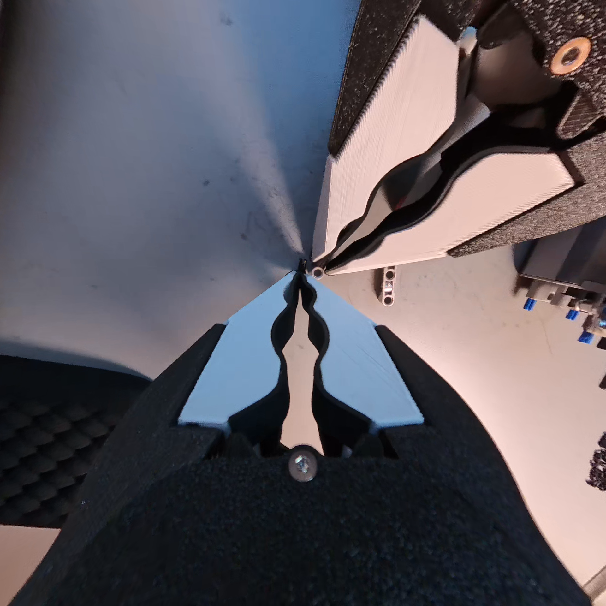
Prompt: Say which is more distant from the camera: the surface at 209,346 or the surface at 234,276.
[1] the surface at 209,346
[2] the surface at 234,276
Response: 2

Prompt: What distance separates the surface at 229,57 from the camera?
[1] 7 cm
[2] 13 cm
[3] 23 cm
[4] 4 cm
Response: 2

Prompt: How far is the surface at 502,56 from the surface at 229,57?
[1] 12 cm
[2] 8 cm
Response: 1

Prompt: How much farther than the surface at 502,56 is the surface at 103,46 from the camera?
[1] 5 cm
[2] 19 cm
[3] 10 cm
[4] 39 cm
Response: 1

Prompt: The surface at 169,355 vs the surface at 357,258: how much deeper into the scene is the first?
[1] 15 cm
[2] 8 cm
[3] 5 cm
Response: 3

Prompt: How far off is the surface at 209,346 from the surface at 169,355?
[1] 5 cm
[2] 22 cm
[3] 10 cm
Response: 3

